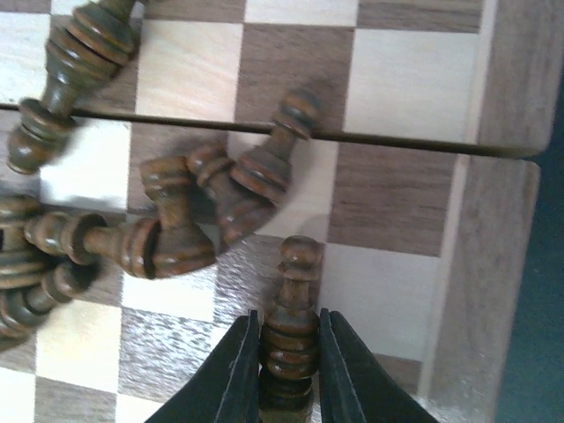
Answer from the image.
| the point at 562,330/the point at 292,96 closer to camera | The point at 292,96 |
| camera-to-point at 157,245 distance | 0.091 m |
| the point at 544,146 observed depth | 0.086 m |
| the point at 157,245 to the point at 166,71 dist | 0.050 m |
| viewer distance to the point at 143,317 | 0.108 m |
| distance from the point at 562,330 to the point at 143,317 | 0.135 m |
